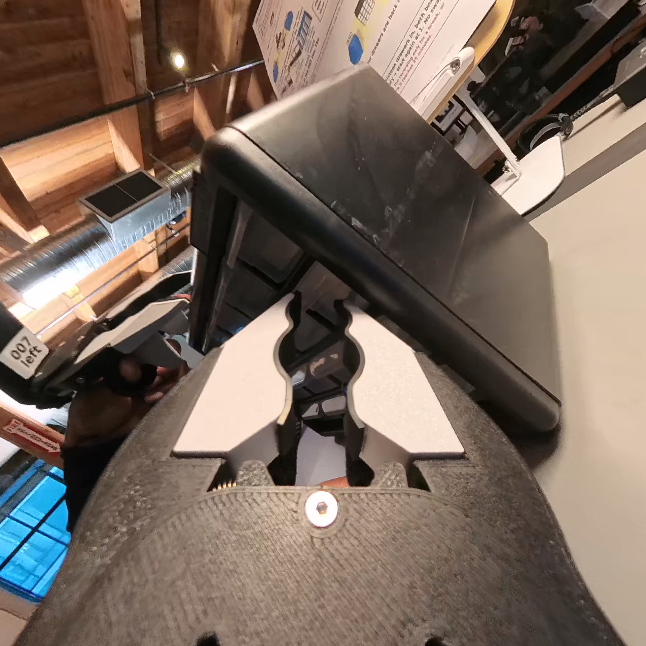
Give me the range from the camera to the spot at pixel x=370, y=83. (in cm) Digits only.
17.2
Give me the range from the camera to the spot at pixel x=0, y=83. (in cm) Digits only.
186.3
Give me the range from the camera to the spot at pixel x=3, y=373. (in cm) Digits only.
22.2
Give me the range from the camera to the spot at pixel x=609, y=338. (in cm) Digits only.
14.9
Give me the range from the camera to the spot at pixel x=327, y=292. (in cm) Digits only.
15.2
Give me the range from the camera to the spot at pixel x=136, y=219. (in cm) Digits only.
257.4
